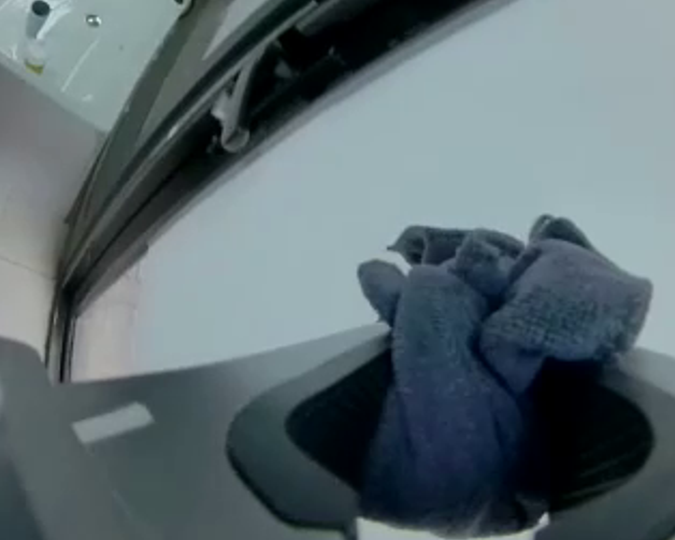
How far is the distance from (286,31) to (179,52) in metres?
1.446

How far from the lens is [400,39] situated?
21.6 centimetres

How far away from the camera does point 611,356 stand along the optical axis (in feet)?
0.219

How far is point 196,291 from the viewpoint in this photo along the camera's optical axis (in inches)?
14.06

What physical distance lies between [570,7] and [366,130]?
17.7 cm

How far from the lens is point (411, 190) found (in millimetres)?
194

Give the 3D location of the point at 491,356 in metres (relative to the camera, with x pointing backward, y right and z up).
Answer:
(-0.082, 0.038, -0.025)

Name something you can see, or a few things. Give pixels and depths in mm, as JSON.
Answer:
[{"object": "cloth", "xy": [484, 364], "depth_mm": 84}]

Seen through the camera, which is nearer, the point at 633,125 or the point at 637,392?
the point at 637,392

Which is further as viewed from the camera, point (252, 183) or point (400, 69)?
point (252, 183)

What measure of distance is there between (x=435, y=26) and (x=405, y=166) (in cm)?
11.9

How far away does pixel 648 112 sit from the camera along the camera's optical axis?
95 mm

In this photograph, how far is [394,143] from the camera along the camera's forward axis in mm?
213

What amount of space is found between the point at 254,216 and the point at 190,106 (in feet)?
0.715

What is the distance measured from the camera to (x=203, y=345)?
1.058 feet

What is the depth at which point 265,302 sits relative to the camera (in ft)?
0.886

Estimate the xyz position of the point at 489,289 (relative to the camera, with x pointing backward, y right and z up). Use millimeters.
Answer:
(-89, 42, -7)

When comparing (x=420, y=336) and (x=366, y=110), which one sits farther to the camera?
(x=366, y=110)
